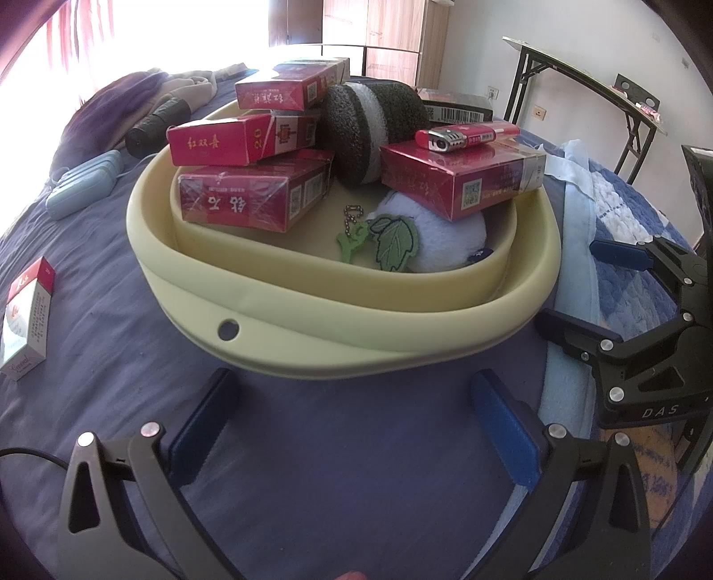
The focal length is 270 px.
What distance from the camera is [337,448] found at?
0.095 metres

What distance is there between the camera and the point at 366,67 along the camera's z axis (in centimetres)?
127.0

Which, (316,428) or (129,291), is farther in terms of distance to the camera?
(129,291)

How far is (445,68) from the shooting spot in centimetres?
131.9

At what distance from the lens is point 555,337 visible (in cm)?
11.7

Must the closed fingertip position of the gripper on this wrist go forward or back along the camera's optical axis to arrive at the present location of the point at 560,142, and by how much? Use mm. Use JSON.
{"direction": "forward", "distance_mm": 1075}

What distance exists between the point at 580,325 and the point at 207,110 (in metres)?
0.431

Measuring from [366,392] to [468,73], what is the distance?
80.66 inches

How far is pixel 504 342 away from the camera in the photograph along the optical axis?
0.410ft

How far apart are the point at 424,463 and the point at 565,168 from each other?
12.73 inches

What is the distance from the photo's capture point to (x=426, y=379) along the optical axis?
11.3 centimetres

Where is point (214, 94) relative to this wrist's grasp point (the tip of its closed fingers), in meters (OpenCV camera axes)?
(-0.205, -0.325, 0.151)

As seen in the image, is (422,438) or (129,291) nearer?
(422,438)

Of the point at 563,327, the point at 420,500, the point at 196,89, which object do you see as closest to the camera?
the point at 420,500

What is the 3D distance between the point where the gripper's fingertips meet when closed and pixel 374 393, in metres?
0.025

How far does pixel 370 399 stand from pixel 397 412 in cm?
1.3

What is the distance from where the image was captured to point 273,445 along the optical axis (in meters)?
0.093

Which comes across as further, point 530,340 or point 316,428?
point 530,340

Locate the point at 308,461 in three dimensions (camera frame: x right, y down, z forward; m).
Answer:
(-0.018, 0.067, 0.091)

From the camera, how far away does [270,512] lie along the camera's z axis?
0.253 ft

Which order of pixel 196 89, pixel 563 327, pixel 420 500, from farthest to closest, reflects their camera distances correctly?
pixel 196 89, pixel 563 327, pixel 420 500

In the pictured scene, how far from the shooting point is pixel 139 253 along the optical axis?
0.074 metres

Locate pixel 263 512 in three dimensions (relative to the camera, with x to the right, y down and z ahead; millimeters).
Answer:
(-36, 88, 77)

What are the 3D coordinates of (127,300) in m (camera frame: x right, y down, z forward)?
(-0.133, 0.006, 0.118)

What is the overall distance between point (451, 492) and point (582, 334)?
0.338 feet

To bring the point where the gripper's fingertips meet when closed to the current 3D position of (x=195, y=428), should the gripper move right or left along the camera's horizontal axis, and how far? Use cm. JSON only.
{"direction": "left", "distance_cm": 5.0}

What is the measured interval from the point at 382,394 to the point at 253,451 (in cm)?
6.0
